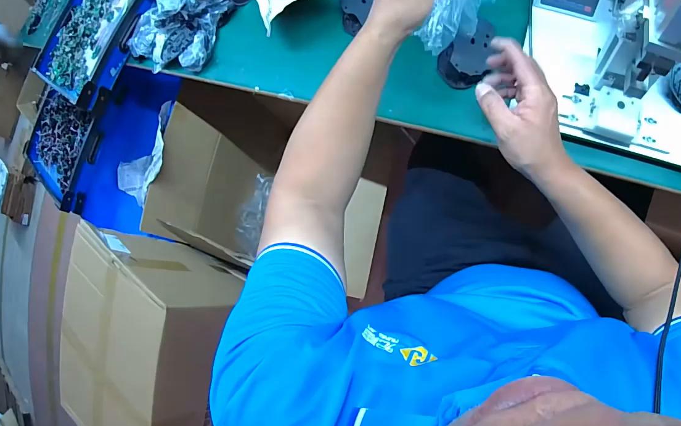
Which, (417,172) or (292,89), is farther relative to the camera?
(417,172)

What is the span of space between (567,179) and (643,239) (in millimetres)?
120

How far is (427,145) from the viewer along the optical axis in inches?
28.70

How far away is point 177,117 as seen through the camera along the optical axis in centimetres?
96.2

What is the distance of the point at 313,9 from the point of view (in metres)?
0.635

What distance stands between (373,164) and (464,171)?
36.1 centimetres

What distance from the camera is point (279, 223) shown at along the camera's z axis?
41.1 cm

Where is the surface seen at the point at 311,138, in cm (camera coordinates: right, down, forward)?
(-3.3, -7.9, 40.7)

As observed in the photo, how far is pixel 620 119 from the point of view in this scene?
1.242ft

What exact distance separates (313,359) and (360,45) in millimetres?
321

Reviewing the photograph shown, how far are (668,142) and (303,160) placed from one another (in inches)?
19.38

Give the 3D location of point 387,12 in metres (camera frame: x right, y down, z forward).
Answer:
(0.043, -0.218, 0.373)

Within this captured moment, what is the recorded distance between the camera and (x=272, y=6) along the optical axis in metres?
0.577

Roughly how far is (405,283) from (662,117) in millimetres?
484

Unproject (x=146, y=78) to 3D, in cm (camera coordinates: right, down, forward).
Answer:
(-72.5, -42.9, 117.1)

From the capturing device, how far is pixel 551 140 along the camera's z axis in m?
0.344

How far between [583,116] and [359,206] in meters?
0.567

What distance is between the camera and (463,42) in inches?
19.87

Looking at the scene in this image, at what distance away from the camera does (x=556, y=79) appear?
0.464m
